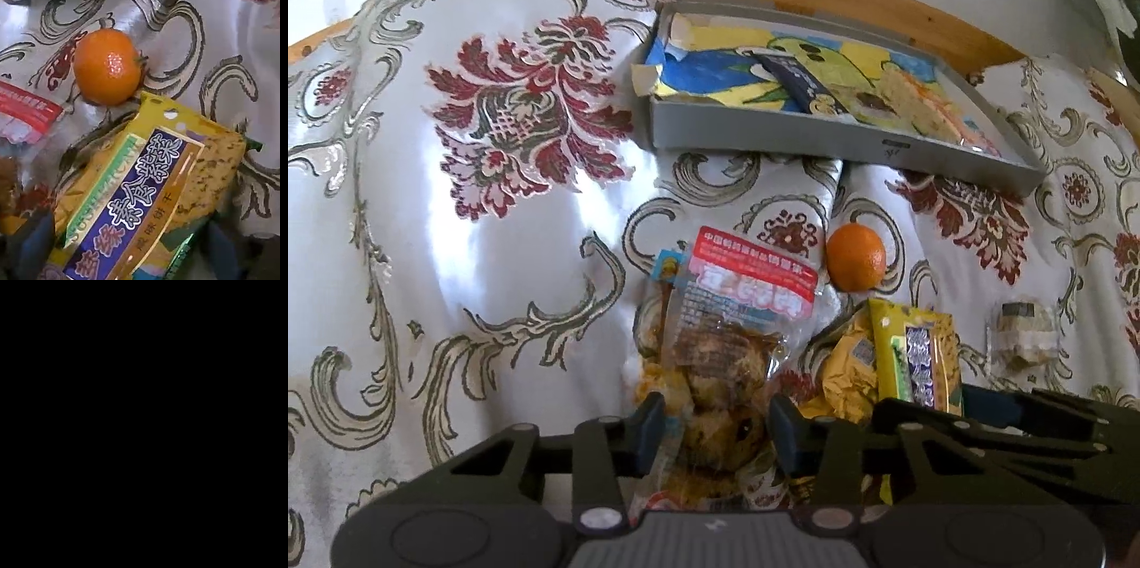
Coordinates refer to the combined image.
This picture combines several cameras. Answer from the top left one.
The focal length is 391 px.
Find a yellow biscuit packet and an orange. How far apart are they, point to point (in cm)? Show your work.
Yellow biscuit packet: at (139, 199), depth ≈ 14.7 cm
Orange: at (108, 67), depth ≈ 17.7 cm
Offset across the image ≈ 5.7 cm
Depth offset = 17.7 - 14.7 = 3.0 cm
Straight-line distance = sqrt(offset across the image^2 + depth offset^2) = sqrt(5.7^2 + 3.0^2) = 6.4 cm
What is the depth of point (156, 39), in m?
0.204
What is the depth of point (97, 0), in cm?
27.5
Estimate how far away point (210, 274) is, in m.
0.137
